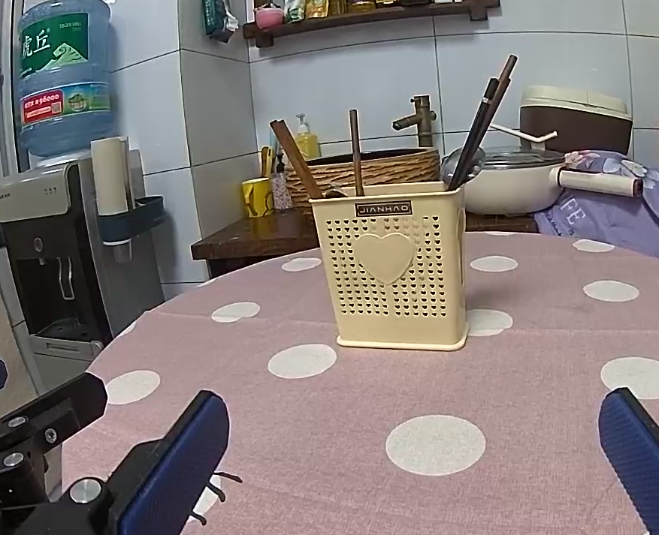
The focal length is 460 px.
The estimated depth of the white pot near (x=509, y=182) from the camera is 34.1 in.
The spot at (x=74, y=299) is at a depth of 39.5 in.
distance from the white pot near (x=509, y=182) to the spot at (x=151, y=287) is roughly 36.6 in
